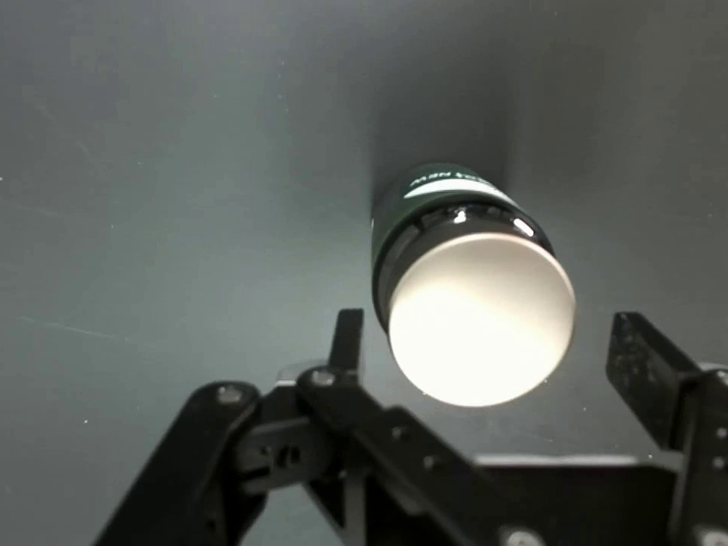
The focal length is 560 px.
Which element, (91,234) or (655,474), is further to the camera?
(91,234)

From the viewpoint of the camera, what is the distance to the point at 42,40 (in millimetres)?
244

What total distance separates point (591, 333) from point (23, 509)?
334 mm

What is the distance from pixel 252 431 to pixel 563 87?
0.212 meters

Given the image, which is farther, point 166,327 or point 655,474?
point 166,327

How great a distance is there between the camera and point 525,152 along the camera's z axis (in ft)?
0.846

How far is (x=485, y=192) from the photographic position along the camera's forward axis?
0.192 m

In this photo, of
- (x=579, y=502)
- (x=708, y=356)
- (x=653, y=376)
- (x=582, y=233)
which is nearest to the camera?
(x=579, y=502)

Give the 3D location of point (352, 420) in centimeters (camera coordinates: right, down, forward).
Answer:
(-0.2, 2.6, 9.9)

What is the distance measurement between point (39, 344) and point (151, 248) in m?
0.082

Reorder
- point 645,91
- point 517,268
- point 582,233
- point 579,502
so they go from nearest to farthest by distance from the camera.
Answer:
point 579,502 < point 517,268 < point 645,91 < point 582,233

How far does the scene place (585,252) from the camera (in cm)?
27.3

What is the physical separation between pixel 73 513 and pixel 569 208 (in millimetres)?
323

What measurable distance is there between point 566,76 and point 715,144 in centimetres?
8.0

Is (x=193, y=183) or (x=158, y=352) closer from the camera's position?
(x=193, y=183)

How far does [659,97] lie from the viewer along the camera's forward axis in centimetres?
24.9

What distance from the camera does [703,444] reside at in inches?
3.50

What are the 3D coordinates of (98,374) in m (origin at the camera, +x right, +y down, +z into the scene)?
(-0.138, 0.053, 0.298)

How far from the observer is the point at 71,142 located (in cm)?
25.9

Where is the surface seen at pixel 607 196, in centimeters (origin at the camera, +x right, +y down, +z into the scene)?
(11.8, -3.7, 26.4)

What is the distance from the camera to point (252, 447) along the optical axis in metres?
0.110

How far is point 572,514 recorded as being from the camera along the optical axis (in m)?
0.083

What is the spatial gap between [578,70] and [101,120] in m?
0.215
